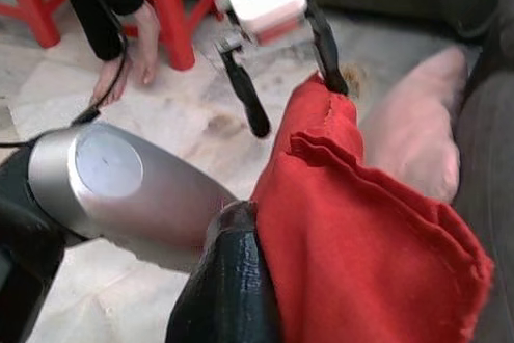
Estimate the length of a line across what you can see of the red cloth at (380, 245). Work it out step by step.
Real size ≈ 2.9 cm
Opposite edges: (268, 262), (471, 232)
Apparent size = √((471 − 268)² + (262 − 232)²) = 205 px
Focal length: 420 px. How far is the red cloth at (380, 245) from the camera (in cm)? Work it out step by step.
Distance = focal length × real size / apparent size = 420 × 2.9 / 205 = 5.9 cm
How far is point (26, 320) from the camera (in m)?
0.26
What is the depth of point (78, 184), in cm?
30.0
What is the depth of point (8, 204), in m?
0.27
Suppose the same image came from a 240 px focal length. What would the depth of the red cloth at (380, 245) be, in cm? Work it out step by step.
Distance = focal length × real size / apparent size = 240 × 2.9 / 205 = 3.4 cm
